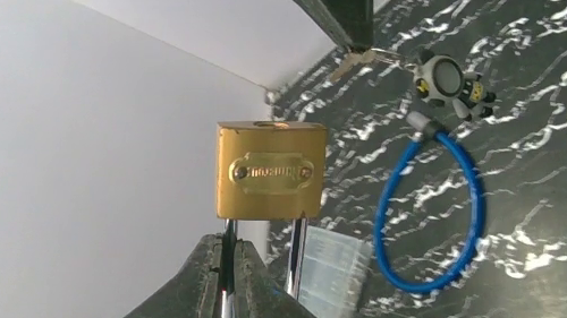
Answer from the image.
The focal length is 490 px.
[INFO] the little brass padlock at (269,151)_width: 1.1 inches.
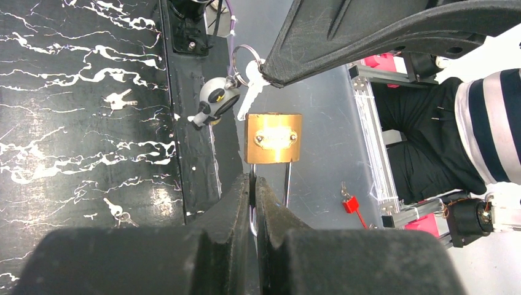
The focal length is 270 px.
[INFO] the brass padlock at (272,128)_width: 1.1 inches.
